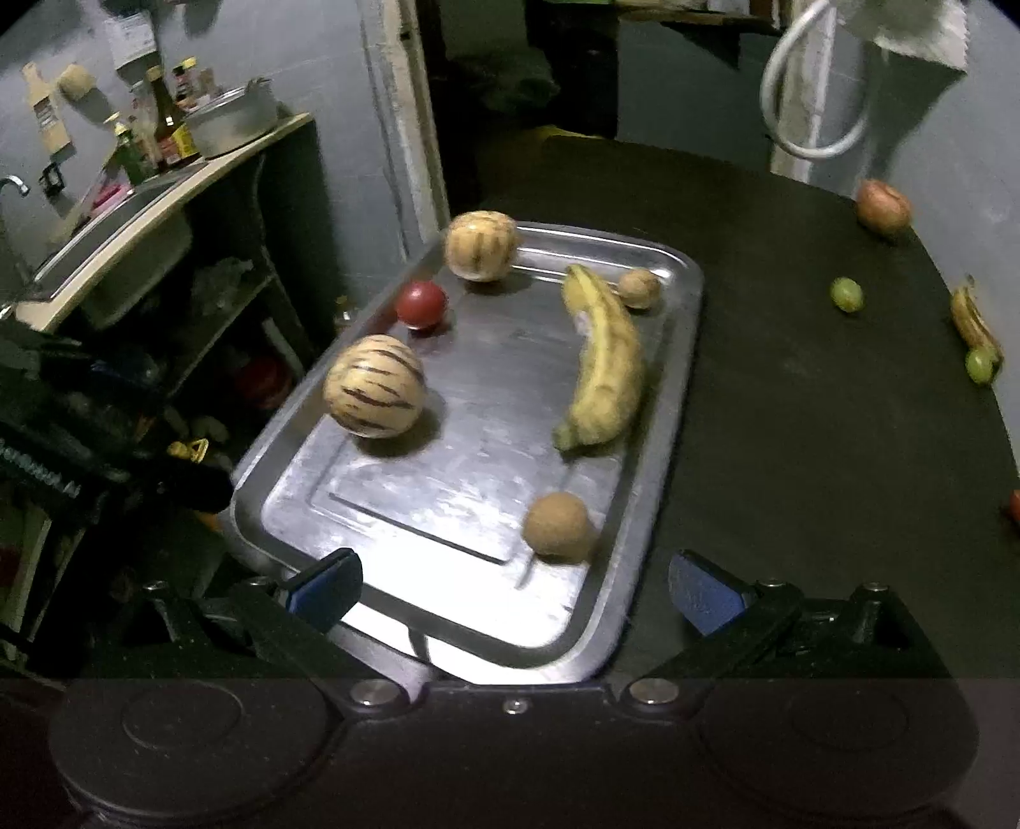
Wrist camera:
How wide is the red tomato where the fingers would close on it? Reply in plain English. The span of the red tomato from edge to edge is 1.2 in.
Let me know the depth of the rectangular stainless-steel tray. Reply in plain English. The distance between the camera and the rectangular stainless-steel tray comes out to 9.2 in.
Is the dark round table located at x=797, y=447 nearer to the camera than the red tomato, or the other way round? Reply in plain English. Of the red tomato and the dark round table, the camera is closer to the dark round table.
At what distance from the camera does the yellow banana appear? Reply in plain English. The camera sees the yellow banana at a depth of 9.0 in.
